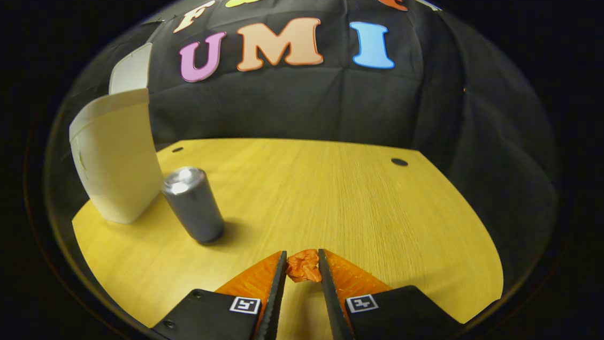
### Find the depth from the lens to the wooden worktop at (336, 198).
31.4 centimetres or so.

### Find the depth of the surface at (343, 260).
11.5 centimetres or so.

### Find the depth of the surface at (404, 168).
44.5 centimetres or so.

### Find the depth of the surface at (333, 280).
8.7 centimetres or so.

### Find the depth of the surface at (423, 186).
35.6 centimetres or so.

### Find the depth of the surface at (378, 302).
5.3 centimetres or so.

